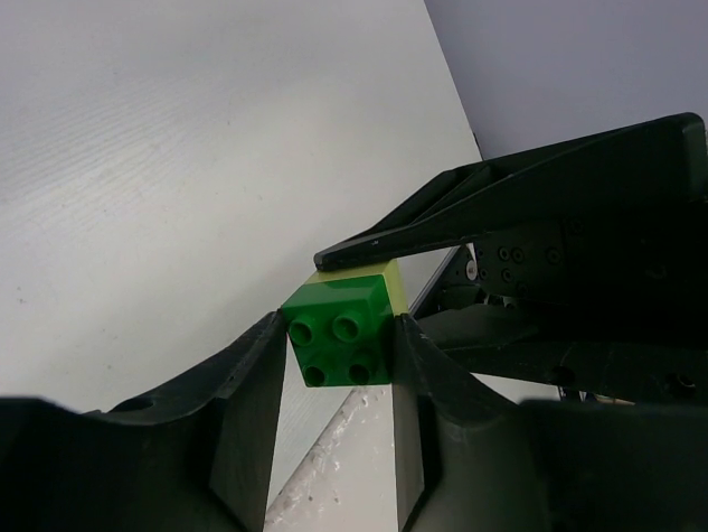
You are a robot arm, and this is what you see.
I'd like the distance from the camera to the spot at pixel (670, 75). 551 mm
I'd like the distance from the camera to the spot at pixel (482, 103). 698 mm
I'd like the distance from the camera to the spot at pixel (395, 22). 549 mm
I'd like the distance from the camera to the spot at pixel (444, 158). 619 mm
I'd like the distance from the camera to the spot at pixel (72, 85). 286 mm
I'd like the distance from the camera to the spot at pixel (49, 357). 270 mm
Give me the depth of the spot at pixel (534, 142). 693 mm
